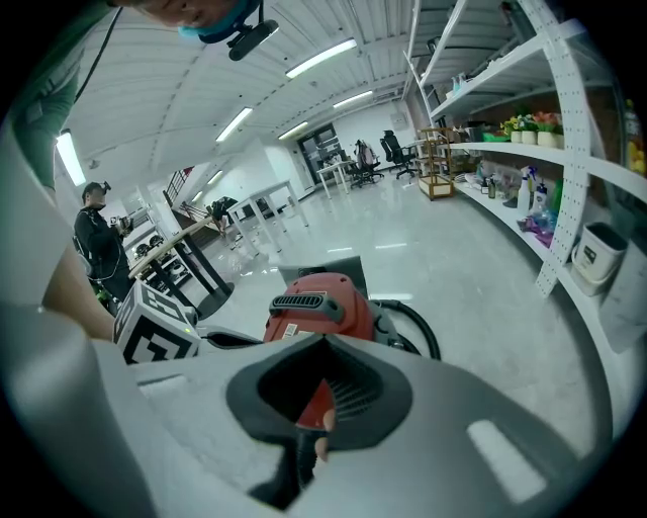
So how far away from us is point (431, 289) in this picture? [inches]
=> It's 26.1 inches away.
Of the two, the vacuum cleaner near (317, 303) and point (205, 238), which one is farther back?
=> Point (205, 238), I'd say.
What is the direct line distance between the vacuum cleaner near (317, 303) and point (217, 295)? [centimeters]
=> The distance is about 173.8 centimeters.
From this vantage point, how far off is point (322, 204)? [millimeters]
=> The depth is 3390 millimeters.
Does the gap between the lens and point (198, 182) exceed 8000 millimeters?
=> no
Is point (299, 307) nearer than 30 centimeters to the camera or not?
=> yes
